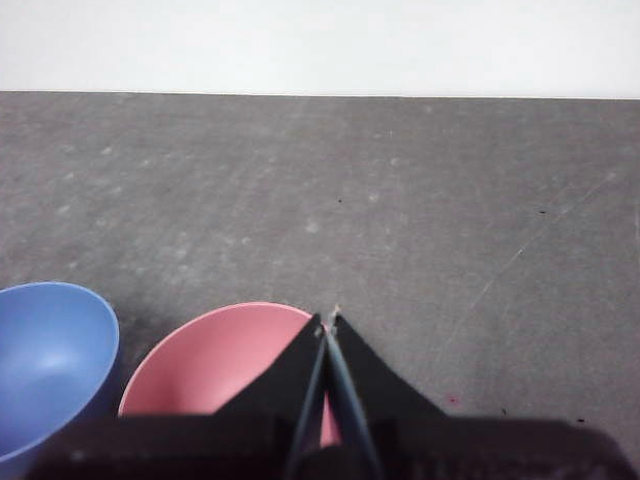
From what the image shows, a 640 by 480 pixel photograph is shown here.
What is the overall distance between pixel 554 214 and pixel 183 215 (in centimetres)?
42.0

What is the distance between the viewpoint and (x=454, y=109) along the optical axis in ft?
2.32

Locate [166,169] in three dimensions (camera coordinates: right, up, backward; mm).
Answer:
(-208, 96, -636)

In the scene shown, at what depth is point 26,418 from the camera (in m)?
0.36

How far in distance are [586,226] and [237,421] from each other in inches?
20.45

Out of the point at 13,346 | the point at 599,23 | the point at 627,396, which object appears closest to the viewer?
the point at 627,396

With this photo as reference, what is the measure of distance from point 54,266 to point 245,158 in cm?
26.7

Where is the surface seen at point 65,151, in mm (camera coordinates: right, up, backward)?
(-374, 130, -693)

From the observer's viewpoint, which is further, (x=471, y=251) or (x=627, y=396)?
(x=471, y=251)

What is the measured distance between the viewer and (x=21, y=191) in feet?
2.03

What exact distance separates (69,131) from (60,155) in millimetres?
75

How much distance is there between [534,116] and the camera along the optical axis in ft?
2.21

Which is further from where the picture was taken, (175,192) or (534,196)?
(175,192)

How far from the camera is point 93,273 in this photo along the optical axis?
1.614ft

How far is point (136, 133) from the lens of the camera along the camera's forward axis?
718mm

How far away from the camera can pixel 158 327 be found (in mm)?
432

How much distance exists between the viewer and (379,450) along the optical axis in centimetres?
6.9
